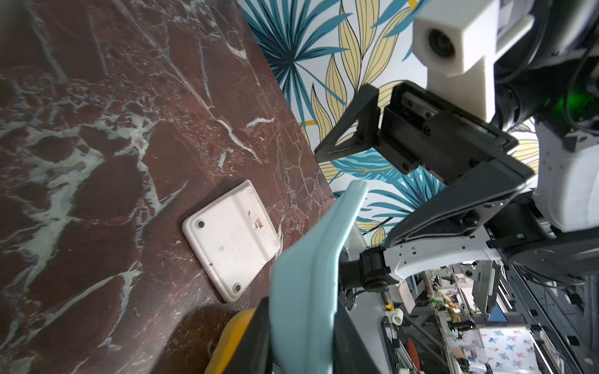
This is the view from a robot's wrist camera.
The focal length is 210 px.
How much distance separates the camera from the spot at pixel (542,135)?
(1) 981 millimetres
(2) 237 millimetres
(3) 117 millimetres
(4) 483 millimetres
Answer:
(2)
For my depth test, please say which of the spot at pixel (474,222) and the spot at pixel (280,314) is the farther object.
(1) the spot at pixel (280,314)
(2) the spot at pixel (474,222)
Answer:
(2)
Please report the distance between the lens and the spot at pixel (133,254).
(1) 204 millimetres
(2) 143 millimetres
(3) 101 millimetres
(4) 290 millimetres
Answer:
(1)
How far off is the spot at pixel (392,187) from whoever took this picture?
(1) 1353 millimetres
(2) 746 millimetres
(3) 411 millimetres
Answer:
(2)
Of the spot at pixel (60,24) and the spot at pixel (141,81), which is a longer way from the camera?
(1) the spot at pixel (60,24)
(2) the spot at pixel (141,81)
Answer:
(2)
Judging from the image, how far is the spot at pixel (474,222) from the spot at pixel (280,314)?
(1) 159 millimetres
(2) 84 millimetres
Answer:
(1)
